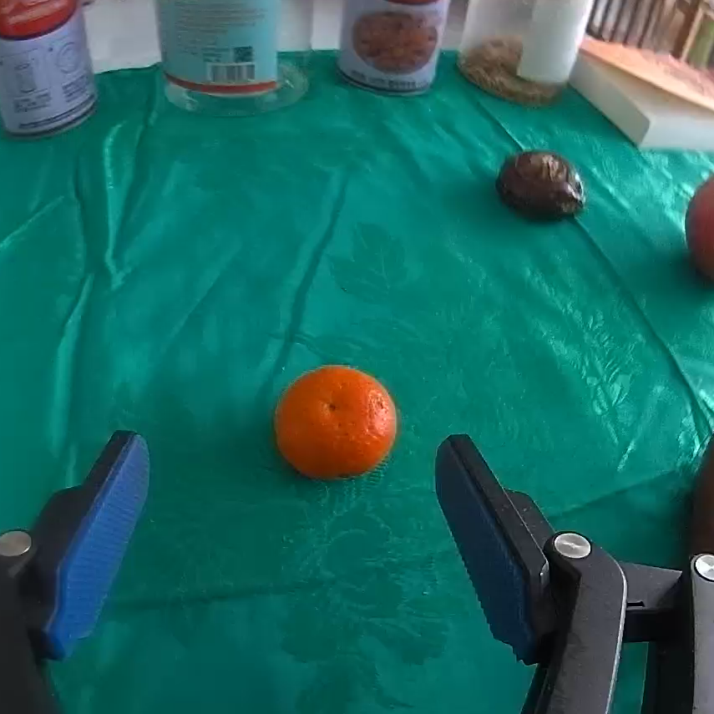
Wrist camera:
**Would a depth camera at this viewpoint give the small orange mandarin at x=334, y=419 a lesser depth reading than the dark brown fruit at x=538, y=182?**
yes

**Tracing a straight line with your finger from the small orange mandarin at x=334, y=419 toward the dark brown fruit at x=538, y=182, do you move left or right?**
right

**Pulling a string tight with the dark brown fruit at x=538, y=182 as the anchor and the small orange mandarin at x=334, y=419 as the far end, which way does it stretch in the image, right or left?**
left

**If a printer prints this photo starting from its top edge, which of the dark brown fruit at x=538, y=182 or the small orange mandarin at x=334, y=419 gets printed first?**
the dark brown fruit

